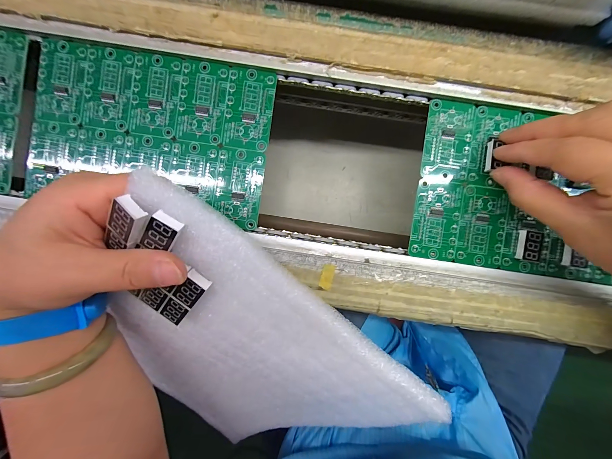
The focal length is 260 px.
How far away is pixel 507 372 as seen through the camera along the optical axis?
14.41 inches

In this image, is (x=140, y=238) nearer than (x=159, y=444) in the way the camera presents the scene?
Yes

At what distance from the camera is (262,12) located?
187mm

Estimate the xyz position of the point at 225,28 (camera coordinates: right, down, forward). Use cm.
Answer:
(-5.9, -14.8, 18.9)

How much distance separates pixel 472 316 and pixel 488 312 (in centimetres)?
1.2

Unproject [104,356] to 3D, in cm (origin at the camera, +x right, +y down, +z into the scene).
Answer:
(-15.0, 9.4, 19.1)

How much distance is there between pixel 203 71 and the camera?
0.652 feet

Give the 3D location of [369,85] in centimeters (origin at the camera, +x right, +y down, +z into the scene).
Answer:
(4.9, -11.3, 20.1)

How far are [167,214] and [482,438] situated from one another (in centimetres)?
41.3

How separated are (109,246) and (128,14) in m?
0.17

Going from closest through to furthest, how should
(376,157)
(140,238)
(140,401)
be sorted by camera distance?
1. (140,238)
2. (140,401)
3. (376,157)

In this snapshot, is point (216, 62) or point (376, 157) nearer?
point (216, 62)

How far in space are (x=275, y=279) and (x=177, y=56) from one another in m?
0.19

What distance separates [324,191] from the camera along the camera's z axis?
304mm

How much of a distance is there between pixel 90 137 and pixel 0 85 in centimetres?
7.5

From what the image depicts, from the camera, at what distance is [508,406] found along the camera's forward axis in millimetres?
360

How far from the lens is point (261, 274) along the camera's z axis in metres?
0.13

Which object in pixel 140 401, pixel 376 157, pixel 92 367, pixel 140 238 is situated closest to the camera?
pixel 140 238

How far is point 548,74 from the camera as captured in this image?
19.2 cm

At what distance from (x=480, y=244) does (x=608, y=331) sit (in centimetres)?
11.3

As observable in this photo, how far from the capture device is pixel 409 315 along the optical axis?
0.636ft

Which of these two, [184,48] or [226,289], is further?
[184,48]

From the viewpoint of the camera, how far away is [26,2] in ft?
0.61
